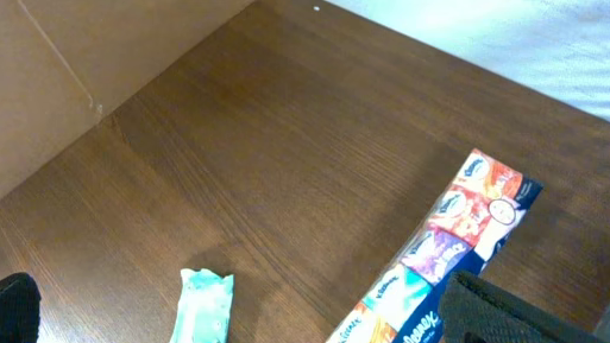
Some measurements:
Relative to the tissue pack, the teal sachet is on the left in the image.
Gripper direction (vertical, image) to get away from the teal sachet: up.
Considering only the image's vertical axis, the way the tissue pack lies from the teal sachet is up.
